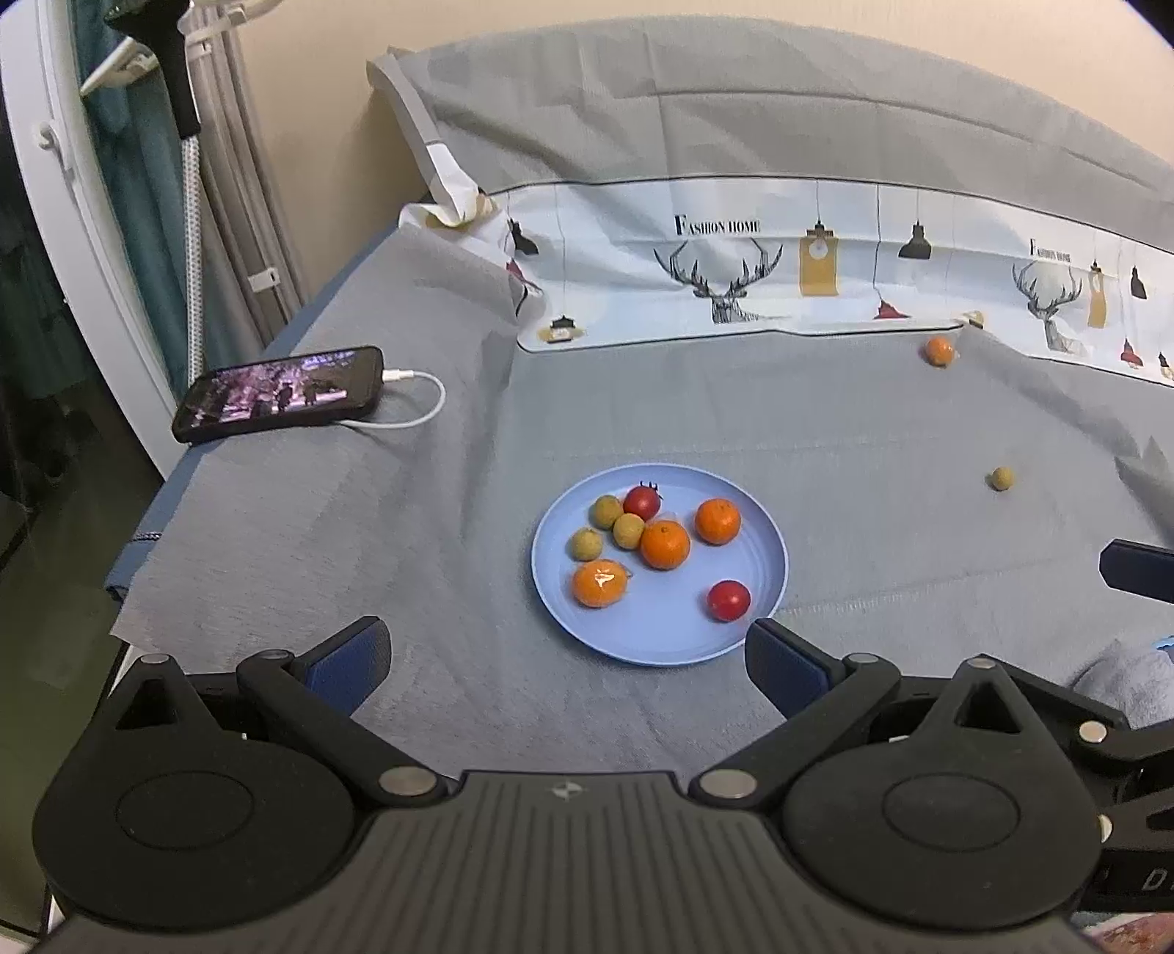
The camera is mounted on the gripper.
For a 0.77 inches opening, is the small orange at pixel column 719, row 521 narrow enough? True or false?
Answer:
false
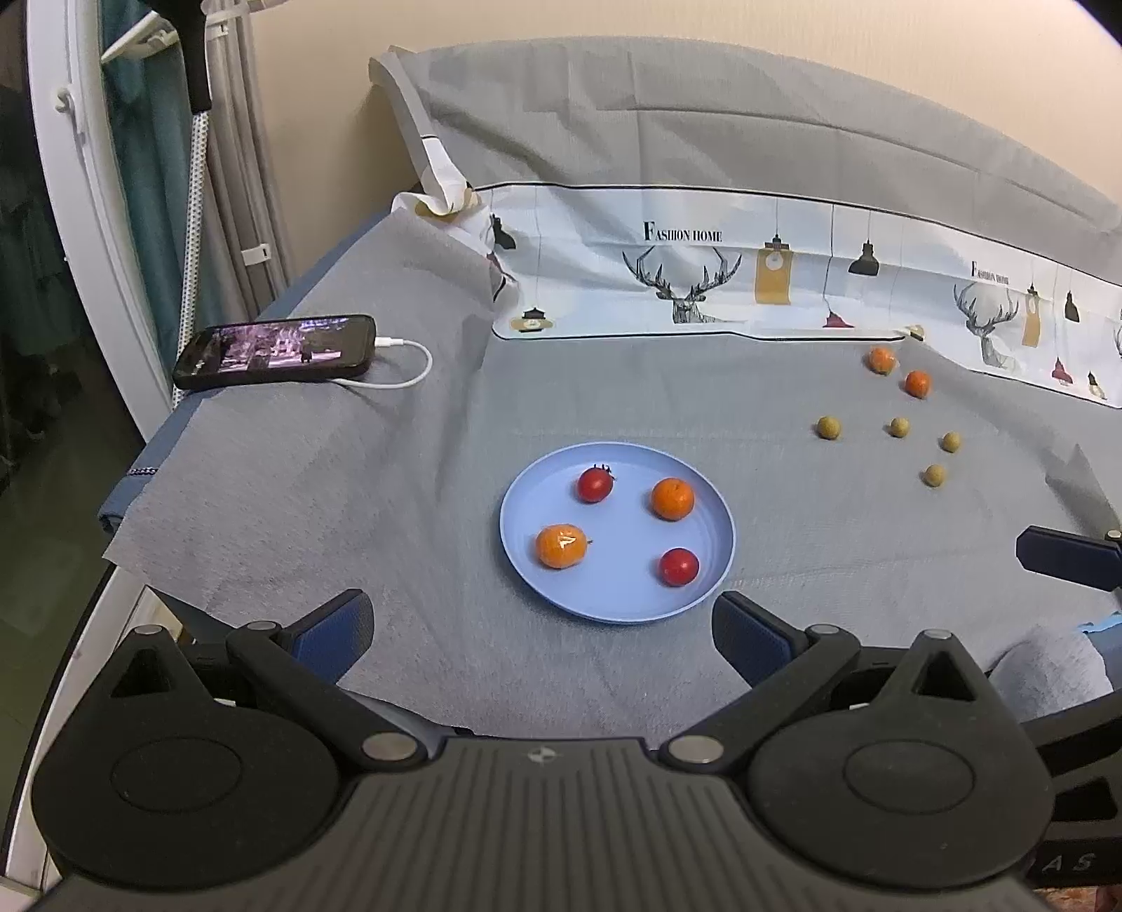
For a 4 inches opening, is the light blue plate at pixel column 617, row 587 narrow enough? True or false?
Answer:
false
